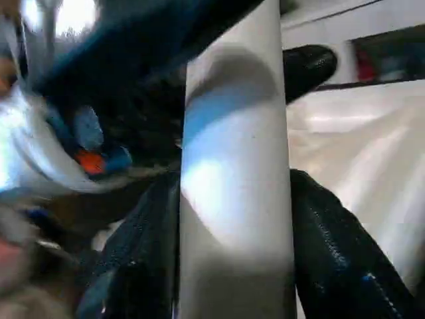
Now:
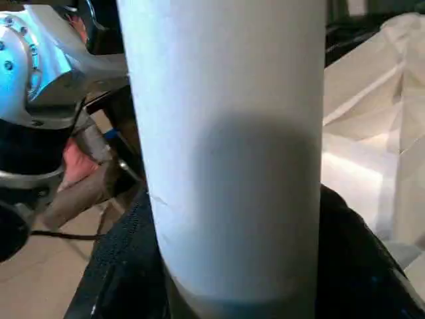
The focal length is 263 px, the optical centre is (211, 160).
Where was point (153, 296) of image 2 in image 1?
on the gripper
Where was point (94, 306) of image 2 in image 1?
on the gripper
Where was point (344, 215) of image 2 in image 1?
on the gripper
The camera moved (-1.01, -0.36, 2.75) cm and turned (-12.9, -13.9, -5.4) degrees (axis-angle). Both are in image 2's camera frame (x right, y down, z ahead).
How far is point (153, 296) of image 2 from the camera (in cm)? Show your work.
Match in image 1: it moves with the camera, so can't triangulate
Depth ≈ 6.5 cm
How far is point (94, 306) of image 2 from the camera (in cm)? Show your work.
Match in image 1: it moves with the camera, so can't triangulate
Depth ≈ 5.3 cm
